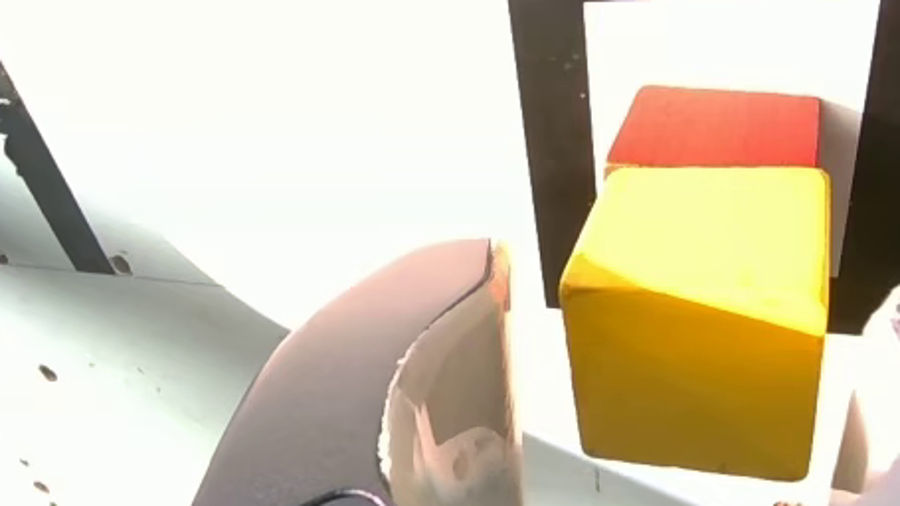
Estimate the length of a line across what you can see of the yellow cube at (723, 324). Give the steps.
True size ≈ 3.8 cm
Edge pixels: (566, 324), (825, 324)
Size in pixels = 825 - 566 = 259 px
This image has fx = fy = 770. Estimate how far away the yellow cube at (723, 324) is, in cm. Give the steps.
Depth = focal length * true size / size in pixels = 770 * 3.8 / 259 = 11.3 cm
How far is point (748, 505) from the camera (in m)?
0.257
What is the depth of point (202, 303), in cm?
28.4
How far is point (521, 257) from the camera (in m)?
0.224
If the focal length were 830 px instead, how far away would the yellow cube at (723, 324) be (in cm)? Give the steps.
Depth = focal length * true size / size in pixels = 830 * 3.8 / 259 = 12.2 cm
